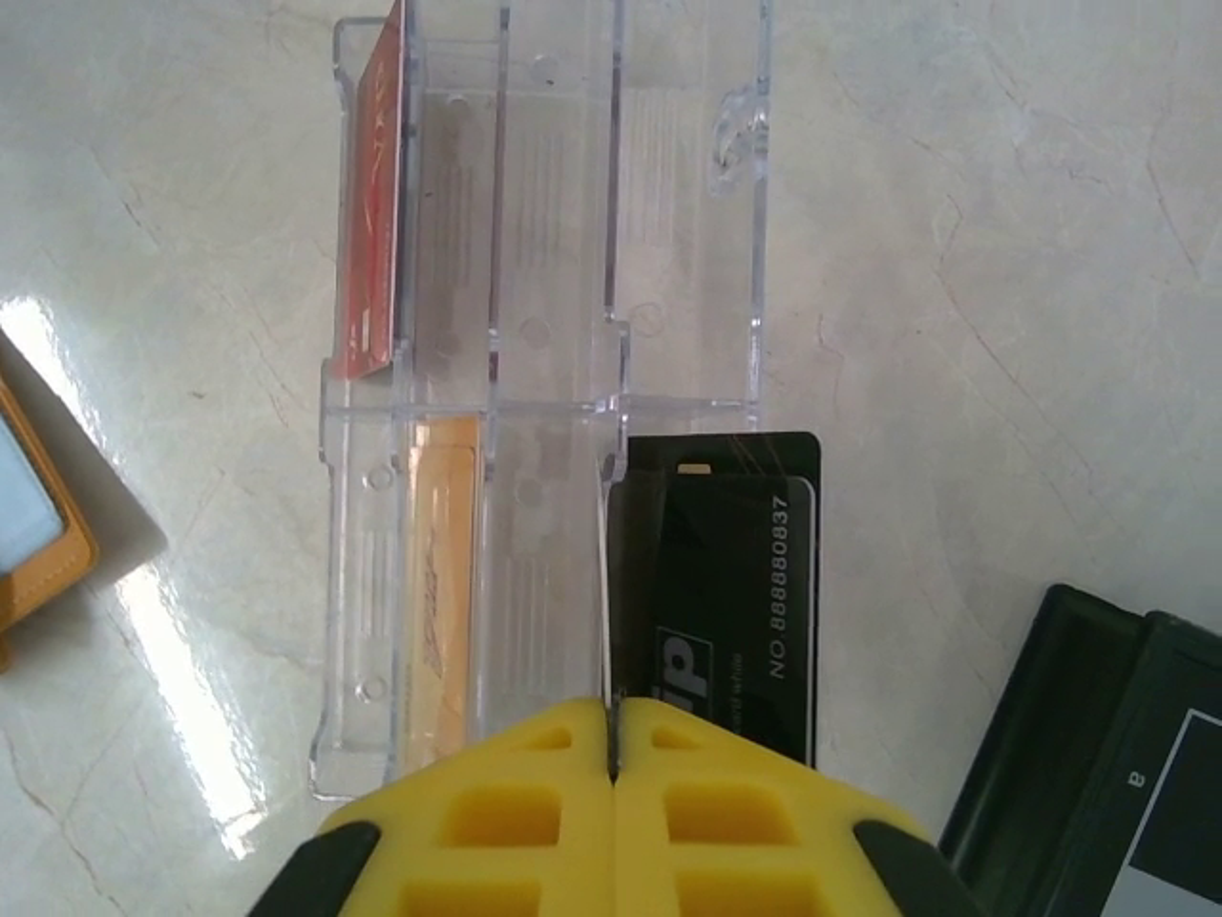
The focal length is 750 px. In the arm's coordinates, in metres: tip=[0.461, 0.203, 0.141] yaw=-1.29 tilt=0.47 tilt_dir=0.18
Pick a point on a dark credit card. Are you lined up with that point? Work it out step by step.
Dark credit card: at (716, 593)
Going straight down, the gripper lands at: (589, 584)
Offset right in the image ≈ 0.017 m
Offset up in the image ≈ 0.015 m
Image right, in the arm's axes = (cos(yaw), sin(yaw)) = (cos(-1.29), sin(-1.29)) = (0.277, -0.961)
Image up, in the arm's axes = (-sin(yaw), cos(yaw)) = (0.961, 0.277)
Move = offset right · image right + offset up · image up = 0.017 · (0.277, -0.961) + 0.015 · (0.961, 0.277) = (0.019, -0.012) m
New position = tip + move = (0.461, 0.203) + (0.019, -0.012) = (0.480, 0.191) m
Length of the move = √(0.019² + (-0.012)²) = 0.022 m
Lined up (within 0.02 m)? 0.022 ≥ 0.02, so no
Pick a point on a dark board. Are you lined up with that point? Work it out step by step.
Dark board: at (1106, 746)
Going straight down, the gripper lands at: (589, 584)
Offset right in the image ≈ 0.121 m
Offset up in the image ≈ -0.034 m
Image right, in the arm's axes = (cos(yaw), sin(yaw)) = (cos(-1.29), sin(-1.29)) = (0.277, -0.961)
Image up, in the arm's axes = (-sin(yaw), cos(yaw)) = (0.961, 0.277)
Move = offset right · image right + offset up · image up = 0.121 · (0.277, -0.961) + (-0.034) · (0.961, 0.277) = (0.001, -0.126) m
New position = tip + move = (0.461, 0.203) + (0.001, -0.126) = (0.462, 0.077) m
Length of the move = √(0.001² + (-0.126)²) = 0.126 m
Lined up (within 0.02 m)? 0.126 ≥ 0.02, so no
